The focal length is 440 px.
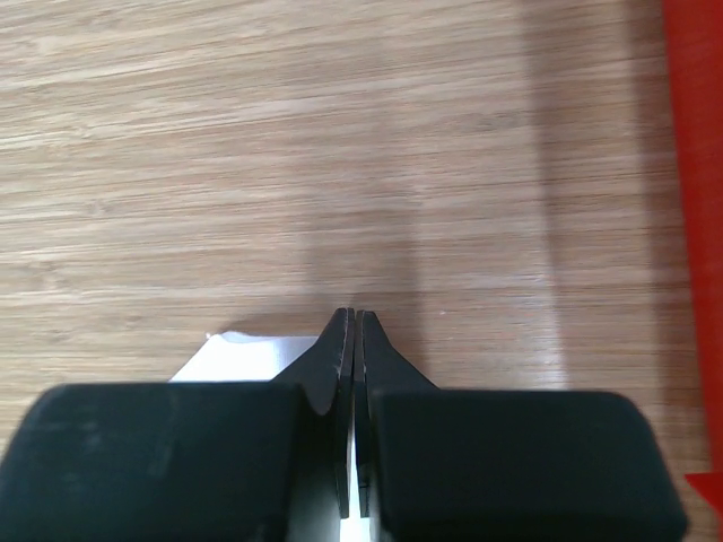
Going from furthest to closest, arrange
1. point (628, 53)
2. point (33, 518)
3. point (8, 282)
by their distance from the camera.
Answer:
point (8, 282), point (628, 53), point (33, 518)

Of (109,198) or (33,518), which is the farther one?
(109,198)

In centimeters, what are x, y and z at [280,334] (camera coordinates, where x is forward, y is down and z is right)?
(15.9, 2.3, -3.0)

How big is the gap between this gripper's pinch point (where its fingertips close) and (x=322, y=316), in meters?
0.013

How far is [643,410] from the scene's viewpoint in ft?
0.452

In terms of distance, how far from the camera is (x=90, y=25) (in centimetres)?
16.3

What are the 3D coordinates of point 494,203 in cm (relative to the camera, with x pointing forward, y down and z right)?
(14.2, -2.1, 4.2)

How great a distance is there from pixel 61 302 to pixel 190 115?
0.300ft

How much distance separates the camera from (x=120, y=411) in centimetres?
3.4

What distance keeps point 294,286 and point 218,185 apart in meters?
0.045

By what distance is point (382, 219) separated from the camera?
0.488 feet

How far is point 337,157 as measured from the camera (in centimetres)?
15.0

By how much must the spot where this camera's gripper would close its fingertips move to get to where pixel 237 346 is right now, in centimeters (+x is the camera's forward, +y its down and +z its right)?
(1.3, 1.0, -4.3)

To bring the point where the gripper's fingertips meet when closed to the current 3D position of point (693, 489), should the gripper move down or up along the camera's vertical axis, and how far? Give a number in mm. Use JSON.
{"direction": "down", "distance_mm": 50}

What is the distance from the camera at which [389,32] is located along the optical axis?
143 millimetres

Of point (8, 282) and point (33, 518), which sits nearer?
point (33, 518)

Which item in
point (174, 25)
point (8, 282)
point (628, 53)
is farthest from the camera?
point (8, 282)

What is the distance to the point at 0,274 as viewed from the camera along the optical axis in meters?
0.179

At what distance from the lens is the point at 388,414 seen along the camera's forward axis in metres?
0.035

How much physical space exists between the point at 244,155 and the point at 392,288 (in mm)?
70

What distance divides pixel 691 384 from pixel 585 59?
10.5 cm

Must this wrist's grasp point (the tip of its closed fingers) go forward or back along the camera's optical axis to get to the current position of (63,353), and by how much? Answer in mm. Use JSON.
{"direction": "forward", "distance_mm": 27}

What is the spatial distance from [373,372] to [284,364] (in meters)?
0.075

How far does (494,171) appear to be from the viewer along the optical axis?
141 mm

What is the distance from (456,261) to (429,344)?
0.097 feet

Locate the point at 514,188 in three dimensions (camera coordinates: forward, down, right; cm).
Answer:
(14.0, -2.6, 4.8)
